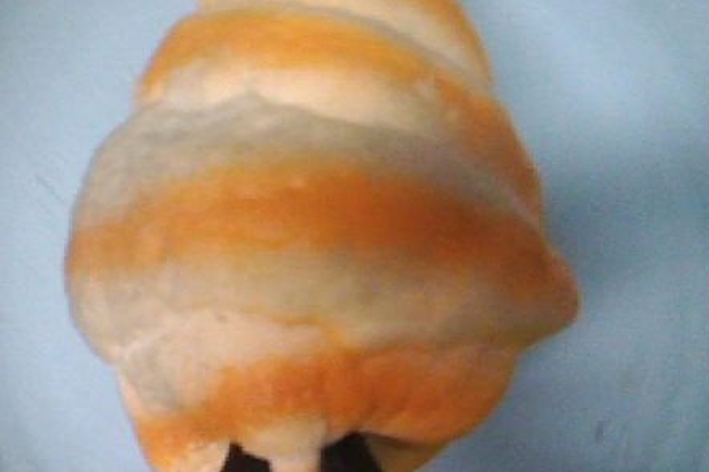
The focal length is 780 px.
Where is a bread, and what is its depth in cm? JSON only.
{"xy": [311, 259], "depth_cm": 9.9}
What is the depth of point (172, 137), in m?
0.114
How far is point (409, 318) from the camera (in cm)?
10.3
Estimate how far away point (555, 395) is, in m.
0.178
